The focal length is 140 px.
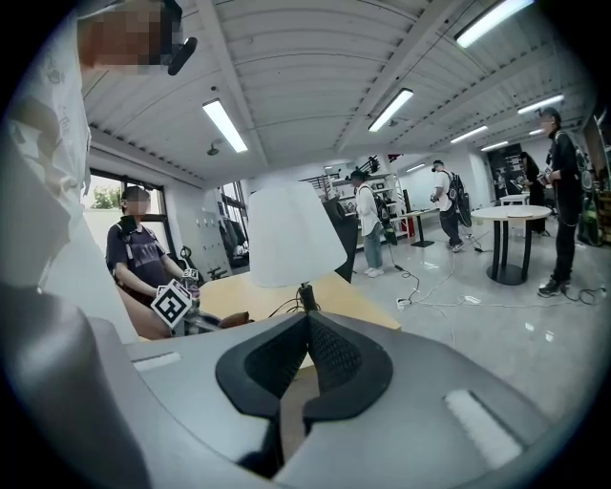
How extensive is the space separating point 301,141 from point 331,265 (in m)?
3.807

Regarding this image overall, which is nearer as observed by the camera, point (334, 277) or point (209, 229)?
point (334, 277)

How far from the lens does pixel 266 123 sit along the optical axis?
7.035 feet

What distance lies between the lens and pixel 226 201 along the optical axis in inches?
174.31

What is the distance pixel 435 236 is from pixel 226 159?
221.02 inches

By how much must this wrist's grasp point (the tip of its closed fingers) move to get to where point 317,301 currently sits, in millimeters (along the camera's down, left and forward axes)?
(165, -44, 412)

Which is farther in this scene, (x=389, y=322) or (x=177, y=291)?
(x=389, y=322)

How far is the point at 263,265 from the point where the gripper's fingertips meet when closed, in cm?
15.0

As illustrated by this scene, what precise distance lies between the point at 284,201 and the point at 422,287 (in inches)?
79.49

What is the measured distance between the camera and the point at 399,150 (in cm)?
377.5

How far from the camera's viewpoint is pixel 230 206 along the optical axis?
4.551m

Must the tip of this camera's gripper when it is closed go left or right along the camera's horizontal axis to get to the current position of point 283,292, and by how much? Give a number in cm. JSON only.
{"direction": "left", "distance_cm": 11.0}

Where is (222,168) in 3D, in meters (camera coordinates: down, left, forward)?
(-1.996, 2.255, 3.269)

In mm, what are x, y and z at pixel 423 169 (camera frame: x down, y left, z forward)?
(-2648, -4151, 4002)

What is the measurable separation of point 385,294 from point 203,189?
4.976 m

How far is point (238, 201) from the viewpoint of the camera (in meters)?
4.564

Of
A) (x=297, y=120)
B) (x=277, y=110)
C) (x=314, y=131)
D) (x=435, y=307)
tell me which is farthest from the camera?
(x=314, y=131)

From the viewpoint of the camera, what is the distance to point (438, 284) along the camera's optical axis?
4.562 feet

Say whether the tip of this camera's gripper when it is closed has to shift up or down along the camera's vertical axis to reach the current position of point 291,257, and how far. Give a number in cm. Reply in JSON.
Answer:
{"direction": "up", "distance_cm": 3.1}

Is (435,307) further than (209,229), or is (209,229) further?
(209,229)

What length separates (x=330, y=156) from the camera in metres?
3.733

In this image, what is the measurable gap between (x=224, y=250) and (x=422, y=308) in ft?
13.721

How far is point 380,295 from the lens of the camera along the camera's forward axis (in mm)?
1627

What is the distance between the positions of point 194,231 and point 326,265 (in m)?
3.255

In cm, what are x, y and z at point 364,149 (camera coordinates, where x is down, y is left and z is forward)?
(-282.0, -170.1, 371.7)

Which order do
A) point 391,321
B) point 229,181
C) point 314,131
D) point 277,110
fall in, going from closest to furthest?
point 391,321 < point 277,110 < point 314,131 < point 229,181

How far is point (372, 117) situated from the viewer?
86.71 inches
